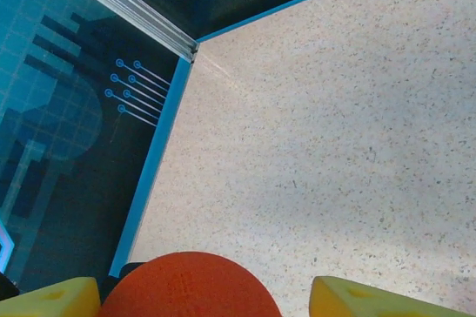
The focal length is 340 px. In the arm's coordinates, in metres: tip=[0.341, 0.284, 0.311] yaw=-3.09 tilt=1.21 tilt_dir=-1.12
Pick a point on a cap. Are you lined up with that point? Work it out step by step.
Cap: pixel (189, 313)
Where the gripper would land, going straight down: (203, 294)
Offset right in the picture ~ 0.001 m
Offset up in the picture ~ -0.005 m
Picture right, in the arm's axes = (cos(yaw), sin(yaw)) = (cos(-3.09), sin(-3.09)) = (-0.999, -0.052)
Picture up, in the arm's axes = (-sin(yaw), cos(yaw)) = (0.052, -0.999)
Move = offset right * picture right + offset up * picture up = 0.001 * (-0.999, -0.052) + (-0.005) * (0.052, -0.999) = (-0.001, 0.005) m
New position = tip + move = (0.341, 0.284) + (-0.001, 0.005) = (0.340, 0.289) m
Length of the move = sqrt((-0.001)**2 + 0.005**2) = 0.005 m
Lined up (within 0.02 m)? 0.005 < 0.02, so yes
